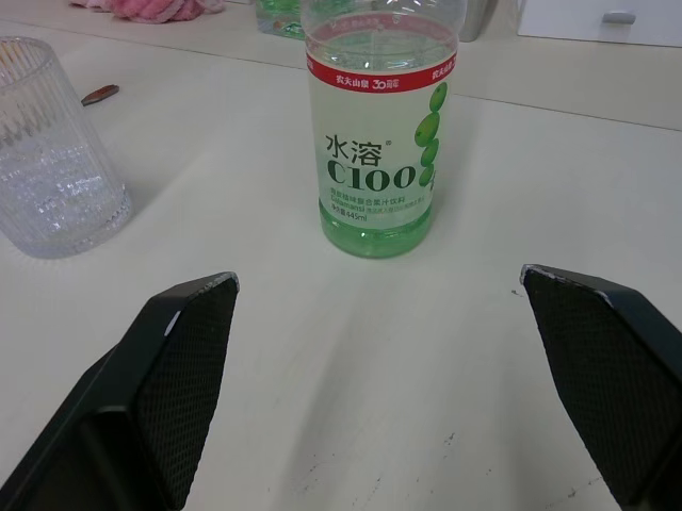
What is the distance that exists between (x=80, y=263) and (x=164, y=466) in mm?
215

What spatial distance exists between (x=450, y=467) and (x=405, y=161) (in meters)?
0.124

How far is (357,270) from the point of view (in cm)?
22.4

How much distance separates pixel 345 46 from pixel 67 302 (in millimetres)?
191

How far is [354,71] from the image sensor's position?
0.156 m

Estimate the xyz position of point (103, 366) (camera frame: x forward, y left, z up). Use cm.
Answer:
(6.1, 3.5, -1.7)

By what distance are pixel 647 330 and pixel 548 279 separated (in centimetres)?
2.8

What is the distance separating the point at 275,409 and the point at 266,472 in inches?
0.95

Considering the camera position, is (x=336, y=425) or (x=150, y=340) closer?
(x=150, y=340)

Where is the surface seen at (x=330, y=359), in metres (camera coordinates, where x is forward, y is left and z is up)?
(0.188, 0.005, -0.049)

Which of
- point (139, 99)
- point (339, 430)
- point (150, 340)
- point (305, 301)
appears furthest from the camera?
point (139, 99)

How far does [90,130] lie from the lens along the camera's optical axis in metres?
0.222

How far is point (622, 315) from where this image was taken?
68 mm

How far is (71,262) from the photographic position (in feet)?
0.779

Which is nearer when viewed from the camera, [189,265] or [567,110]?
[189,265]

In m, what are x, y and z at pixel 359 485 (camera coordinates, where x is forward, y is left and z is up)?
(0.154, -0.007, -0.088)

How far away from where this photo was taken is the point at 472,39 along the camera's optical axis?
41.5 cm

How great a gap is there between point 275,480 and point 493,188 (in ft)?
0.667

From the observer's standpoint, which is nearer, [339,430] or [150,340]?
[150,340]

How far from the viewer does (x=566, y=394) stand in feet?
0.281

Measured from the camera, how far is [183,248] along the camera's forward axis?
241 millimetres

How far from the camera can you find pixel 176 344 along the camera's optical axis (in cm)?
6.7

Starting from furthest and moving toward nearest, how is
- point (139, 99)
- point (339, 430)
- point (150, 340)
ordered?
1. point (139, 99)
2. point (339, 430)
3. point (150, 340)
